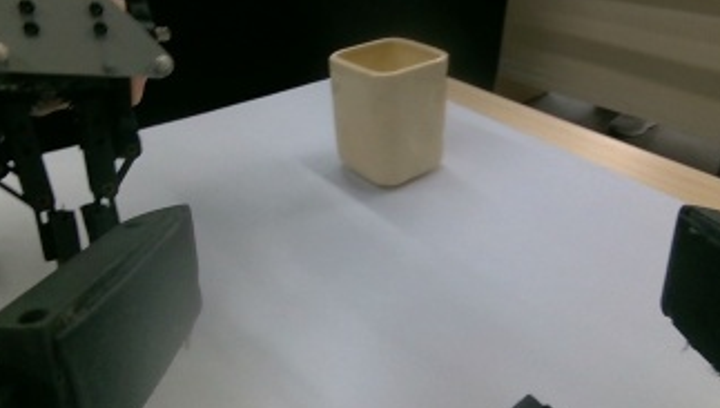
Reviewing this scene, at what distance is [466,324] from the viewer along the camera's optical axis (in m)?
0.30

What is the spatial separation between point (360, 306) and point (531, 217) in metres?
0.17

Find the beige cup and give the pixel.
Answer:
[391,105]

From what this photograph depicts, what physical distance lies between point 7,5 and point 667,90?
5.108 feet

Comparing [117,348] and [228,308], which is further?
[228,308]

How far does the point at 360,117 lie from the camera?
410mm

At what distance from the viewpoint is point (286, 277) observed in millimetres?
353

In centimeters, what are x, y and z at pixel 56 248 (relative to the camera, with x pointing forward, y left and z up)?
(23.0, 13.9, -2.0)

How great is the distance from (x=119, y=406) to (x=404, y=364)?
9.17 inches

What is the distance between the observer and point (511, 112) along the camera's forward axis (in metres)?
0.60

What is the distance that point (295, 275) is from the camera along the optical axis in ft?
1.16

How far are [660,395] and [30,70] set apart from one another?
32.7cm

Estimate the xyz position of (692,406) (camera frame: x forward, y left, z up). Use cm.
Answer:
(24.6, -17.4, -10.6)

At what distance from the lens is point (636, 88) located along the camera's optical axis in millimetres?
1393

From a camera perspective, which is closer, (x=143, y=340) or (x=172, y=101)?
(x=143, y=340)

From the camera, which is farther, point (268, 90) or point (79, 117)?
point (268, 90)

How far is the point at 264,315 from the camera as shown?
1.060 ft

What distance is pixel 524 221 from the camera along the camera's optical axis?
15.24 inches
